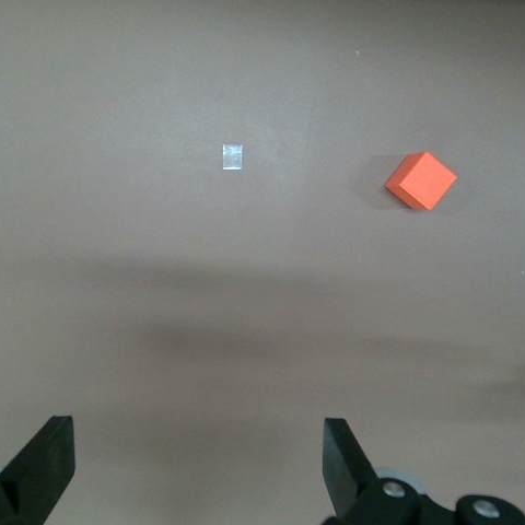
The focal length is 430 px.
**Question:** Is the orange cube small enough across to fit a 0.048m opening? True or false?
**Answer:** false

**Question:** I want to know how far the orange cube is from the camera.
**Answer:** 0.491m

